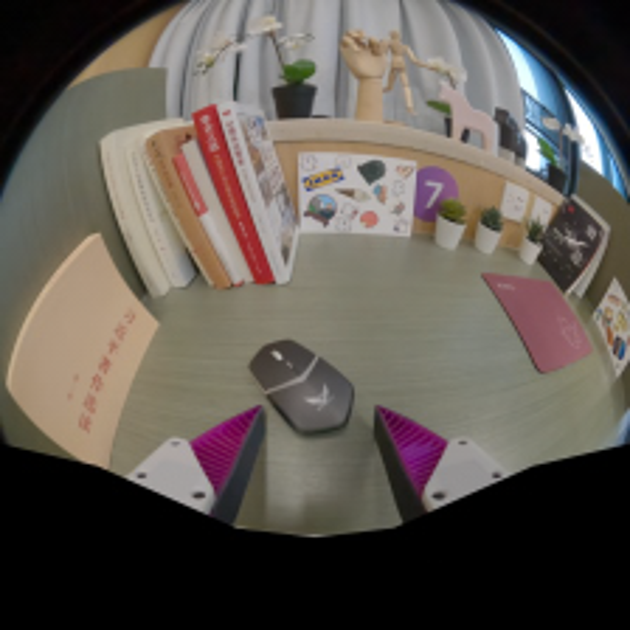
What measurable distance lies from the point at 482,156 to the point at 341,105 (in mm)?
454

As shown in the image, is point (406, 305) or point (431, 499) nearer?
point (431, 499)

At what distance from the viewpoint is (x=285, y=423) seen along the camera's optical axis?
199 millimetres

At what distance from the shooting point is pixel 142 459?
0.514 ft

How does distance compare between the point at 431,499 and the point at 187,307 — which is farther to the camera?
the point at 187,307

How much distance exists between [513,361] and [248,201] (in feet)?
1.22

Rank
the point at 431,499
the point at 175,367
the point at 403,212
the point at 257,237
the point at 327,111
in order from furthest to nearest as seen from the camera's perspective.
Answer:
the point at 327,111 → the point at 403,212 → the point at 257,237 → the point at 175,367 → the point at 431,499

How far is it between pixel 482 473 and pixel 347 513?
0.13 m

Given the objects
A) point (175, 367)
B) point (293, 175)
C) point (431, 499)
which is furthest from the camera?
point (293, 175)

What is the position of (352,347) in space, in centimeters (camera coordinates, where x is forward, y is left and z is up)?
(25.7, -4.0, -3.5)

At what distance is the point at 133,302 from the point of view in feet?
0.80

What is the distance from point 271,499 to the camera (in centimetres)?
14.9

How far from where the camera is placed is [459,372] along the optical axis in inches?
8.94

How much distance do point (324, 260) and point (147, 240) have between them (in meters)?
0.27

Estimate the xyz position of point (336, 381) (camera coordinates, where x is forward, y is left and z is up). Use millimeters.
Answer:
(199, -17, -56)

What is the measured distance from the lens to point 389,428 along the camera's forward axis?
12.3 cm

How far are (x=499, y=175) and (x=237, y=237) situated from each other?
522mm

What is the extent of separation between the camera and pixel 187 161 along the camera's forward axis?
0.21 m

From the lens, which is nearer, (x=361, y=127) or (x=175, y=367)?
(x=175, y=367)

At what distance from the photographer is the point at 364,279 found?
0.34m

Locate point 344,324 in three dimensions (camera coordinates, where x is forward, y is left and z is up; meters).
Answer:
(0.281, -0.033, -0.012)

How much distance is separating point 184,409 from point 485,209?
2.003 ft

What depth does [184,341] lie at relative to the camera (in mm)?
264
